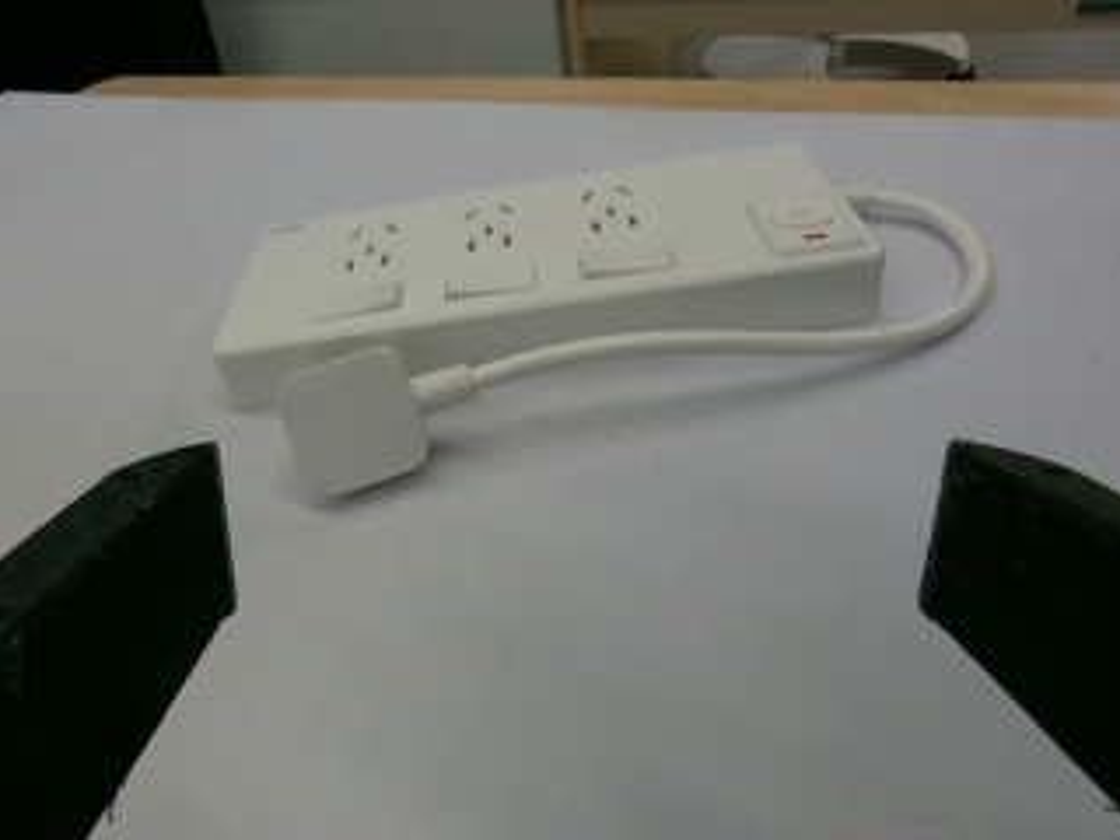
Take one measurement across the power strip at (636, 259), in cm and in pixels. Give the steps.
Real size ≈ 21.1 cm
Endpoints: (224, 315), (865, 228)
Size in the image = √((865 - 224)² + (315 - 228)²) = 647 px
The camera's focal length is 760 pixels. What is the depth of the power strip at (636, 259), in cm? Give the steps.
Depth = focal length · real size / size in the image = 760 · 21.1 / 647 = 24.8 cm
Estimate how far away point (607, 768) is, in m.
0.151
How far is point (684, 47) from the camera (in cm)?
190.2
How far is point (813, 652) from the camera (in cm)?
16.3
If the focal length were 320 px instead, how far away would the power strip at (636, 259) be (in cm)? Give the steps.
Depth = focal length · real size / size in the image = 320 · 21.1 / 647 = 10.4 cm
